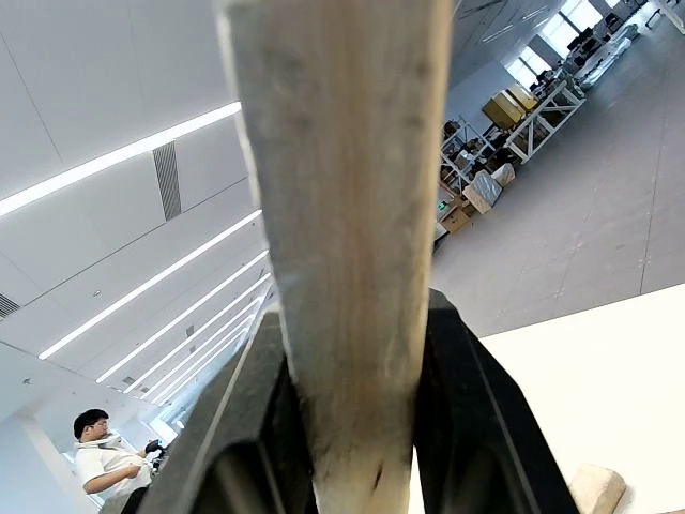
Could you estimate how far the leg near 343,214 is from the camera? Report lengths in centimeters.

4.9 centimeters

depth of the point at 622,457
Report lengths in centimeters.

30.8 centimeters

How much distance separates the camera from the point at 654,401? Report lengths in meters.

0.323 meters

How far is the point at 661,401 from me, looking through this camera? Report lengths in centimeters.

31.6 centimeters

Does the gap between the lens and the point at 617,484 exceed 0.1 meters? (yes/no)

yes

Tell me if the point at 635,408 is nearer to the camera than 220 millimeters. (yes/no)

no

